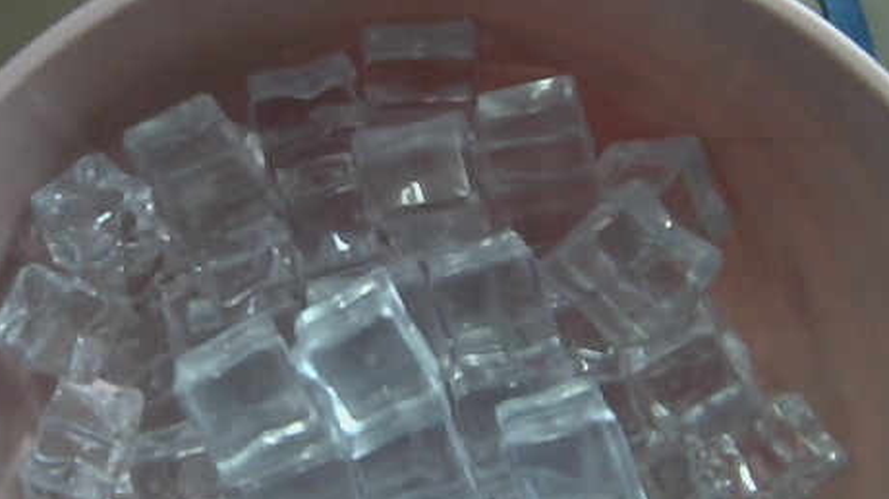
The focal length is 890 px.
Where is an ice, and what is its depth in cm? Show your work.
Location: (576, 488)
Endpoints: (512, 488), (631, 453)
Size in the image = √((631 − 512)² + (488 − 453)²) = 124 px
Real size ≈ 2.3 cm
Depth = focal length × real size / size in the image = 890 × 2.3 / 124 = 16.5 cm
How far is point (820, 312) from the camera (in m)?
0.182
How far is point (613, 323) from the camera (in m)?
0.180
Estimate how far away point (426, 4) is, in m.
0.169
